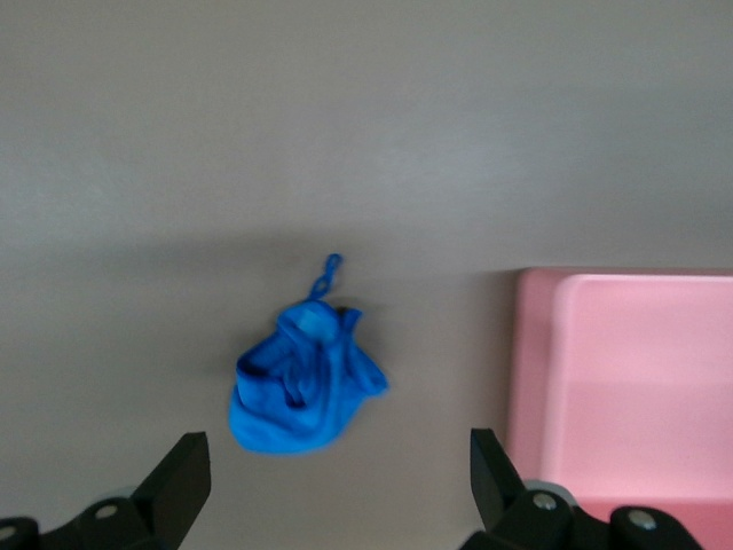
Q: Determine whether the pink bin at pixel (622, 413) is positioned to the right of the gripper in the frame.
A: yes
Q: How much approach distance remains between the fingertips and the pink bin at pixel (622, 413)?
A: About 20.9 centimeters.
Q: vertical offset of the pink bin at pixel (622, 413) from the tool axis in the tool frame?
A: Down: 8.4 centimeters.
